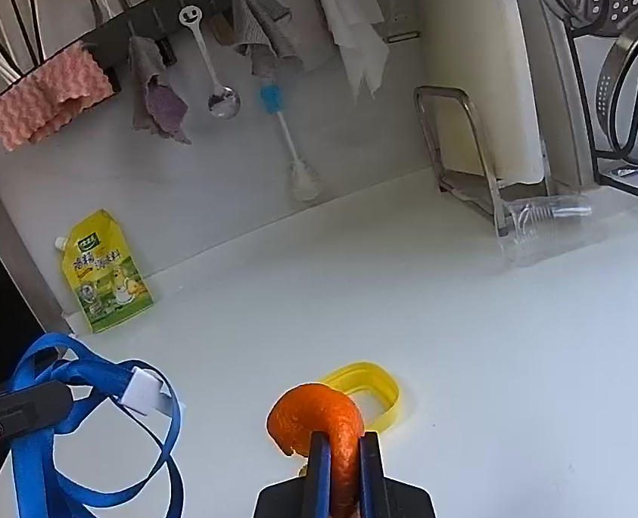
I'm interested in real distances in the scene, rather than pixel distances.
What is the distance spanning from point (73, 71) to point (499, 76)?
49.8 cm

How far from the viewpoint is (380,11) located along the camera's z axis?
549 mm

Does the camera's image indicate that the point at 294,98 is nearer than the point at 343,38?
No

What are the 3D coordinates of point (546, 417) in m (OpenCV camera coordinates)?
(0.147, 0.097, 0.260)

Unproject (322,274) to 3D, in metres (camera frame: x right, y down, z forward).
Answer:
(0.005, 0.020, 0.577)

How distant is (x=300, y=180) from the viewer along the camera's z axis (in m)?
0.688

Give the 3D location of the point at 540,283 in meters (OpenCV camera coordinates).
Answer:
(0.204, 0.017, 0.395)

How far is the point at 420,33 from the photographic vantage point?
1.950 feet

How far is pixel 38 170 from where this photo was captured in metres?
0.650

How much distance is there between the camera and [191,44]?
0.599m

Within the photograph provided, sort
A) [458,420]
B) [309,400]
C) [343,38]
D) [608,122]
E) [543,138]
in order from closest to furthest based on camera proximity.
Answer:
1. [309,400]
2. [458,420]
3. [608,122]
4. [543,138]
5. [343,38]

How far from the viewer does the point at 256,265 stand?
0.691 meters

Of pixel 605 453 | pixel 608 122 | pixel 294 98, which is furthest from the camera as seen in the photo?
pixel 294 98

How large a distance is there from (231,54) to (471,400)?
55.1 cm

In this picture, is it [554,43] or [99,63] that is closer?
[554,43]

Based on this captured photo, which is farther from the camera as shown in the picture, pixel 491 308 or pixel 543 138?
pixel 543 138

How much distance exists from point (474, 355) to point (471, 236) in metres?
0.221

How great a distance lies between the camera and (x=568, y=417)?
25.4 cm

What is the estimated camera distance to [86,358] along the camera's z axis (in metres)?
0.192

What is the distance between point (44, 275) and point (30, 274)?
0.118 ft

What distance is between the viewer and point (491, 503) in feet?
0.725

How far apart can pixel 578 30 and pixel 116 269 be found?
706mm

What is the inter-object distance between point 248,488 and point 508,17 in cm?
45.1
